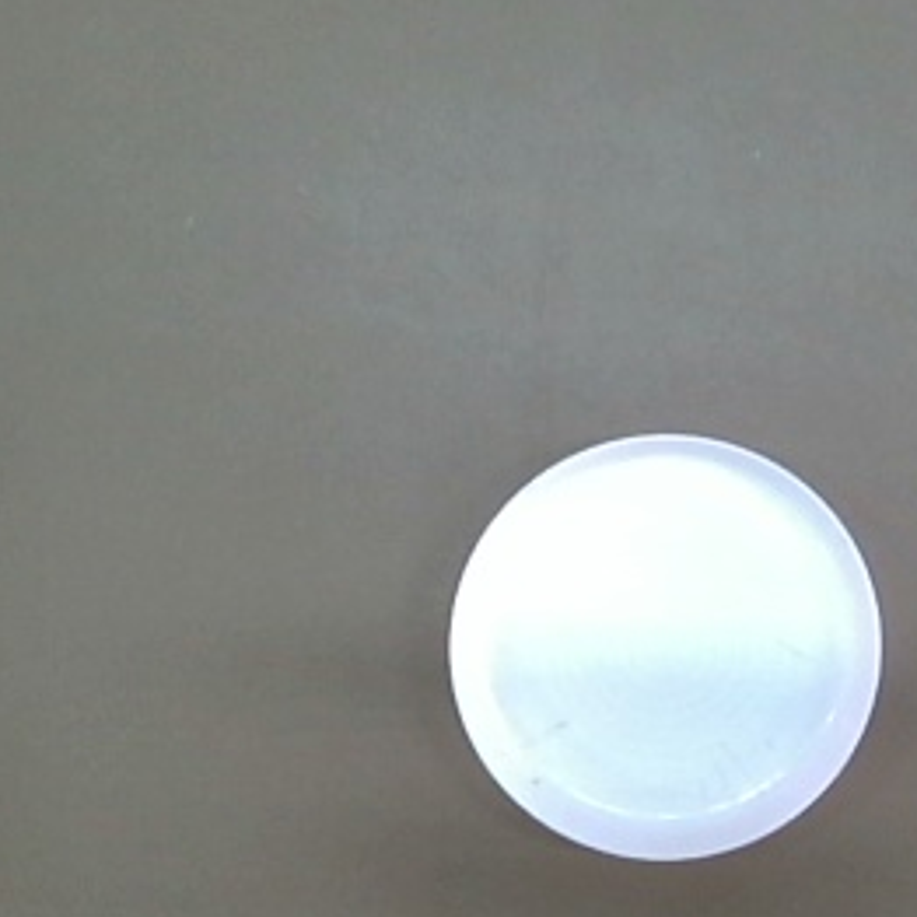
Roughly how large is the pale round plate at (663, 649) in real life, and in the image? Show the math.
True size: about 18.5 cm
Edges: (449, 647), (880, 647)
Size in the image = 880 - 449 = 431 px
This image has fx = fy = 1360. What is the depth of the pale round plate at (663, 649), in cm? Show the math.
Depth = focal length * true size / size in the image = 1360 * 18.5 / 431 = 58.4 cm
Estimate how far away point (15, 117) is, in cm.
56.6
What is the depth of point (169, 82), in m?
0.564
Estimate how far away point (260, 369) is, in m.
0.583
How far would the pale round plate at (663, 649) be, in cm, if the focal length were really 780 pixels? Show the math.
Depth = focal length * true size / size in the image = 780 * 18.5 / 431 = 33.5 cm
